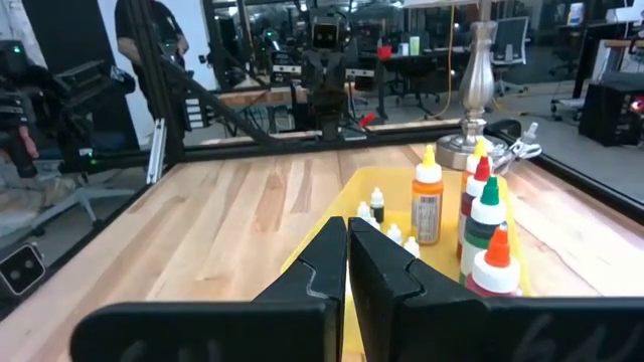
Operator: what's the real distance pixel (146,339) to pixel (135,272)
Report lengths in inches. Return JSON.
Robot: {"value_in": 16.7}
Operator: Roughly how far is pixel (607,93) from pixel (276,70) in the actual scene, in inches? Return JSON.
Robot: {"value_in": 142.1}
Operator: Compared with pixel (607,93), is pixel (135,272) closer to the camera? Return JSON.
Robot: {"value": true}
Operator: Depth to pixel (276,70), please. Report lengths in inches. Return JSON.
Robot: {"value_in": 21.7}
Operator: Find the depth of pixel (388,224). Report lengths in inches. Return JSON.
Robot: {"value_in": 17.5}
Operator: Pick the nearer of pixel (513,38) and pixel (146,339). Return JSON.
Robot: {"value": "pixel (146,339)"}
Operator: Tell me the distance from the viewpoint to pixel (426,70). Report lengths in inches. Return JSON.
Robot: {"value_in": 172.4}
